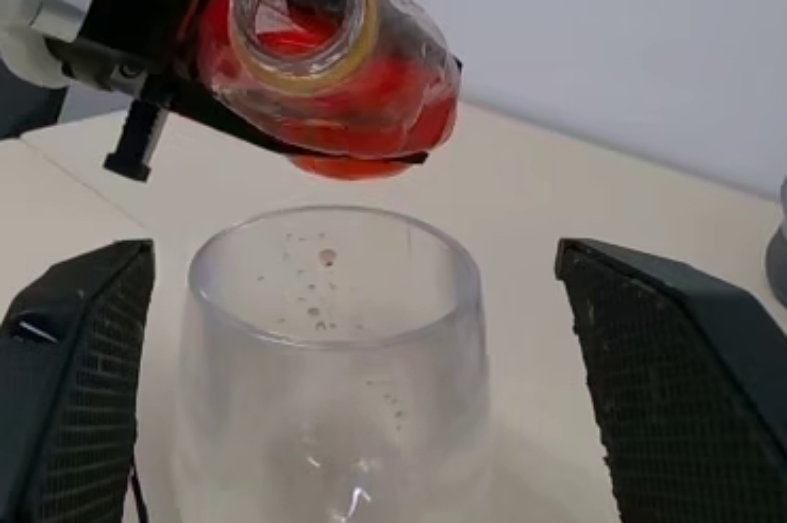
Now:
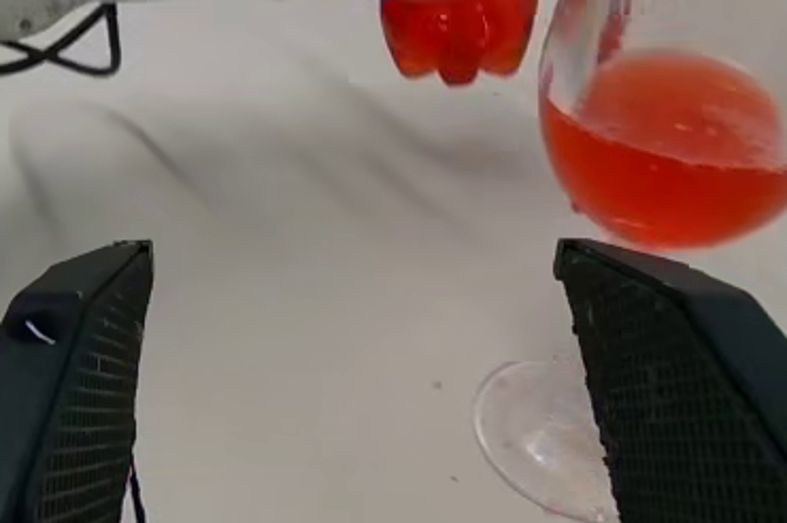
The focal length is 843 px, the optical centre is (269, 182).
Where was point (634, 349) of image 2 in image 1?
on the gripper
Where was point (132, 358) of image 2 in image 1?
on the gripper
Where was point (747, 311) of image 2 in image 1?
on the gripper
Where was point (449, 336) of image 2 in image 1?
out of view
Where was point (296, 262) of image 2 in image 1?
out of view
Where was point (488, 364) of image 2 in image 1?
out of view
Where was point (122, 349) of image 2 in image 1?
on the gripper
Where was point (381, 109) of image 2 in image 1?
hidden
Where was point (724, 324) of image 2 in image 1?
on the gripper
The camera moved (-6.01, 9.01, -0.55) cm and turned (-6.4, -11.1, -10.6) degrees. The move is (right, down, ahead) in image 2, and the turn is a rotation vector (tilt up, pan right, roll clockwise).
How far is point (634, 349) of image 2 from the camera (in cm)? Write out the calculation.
In image 1: it moves with the camera, so can't triangulate
Depth by eye ≈ 8.5 cm
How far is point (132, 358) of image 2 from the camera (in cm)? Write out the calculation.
In image 1: it moves with the camera, so can't triangulate
Depth by eye ≈ 9.2 cm
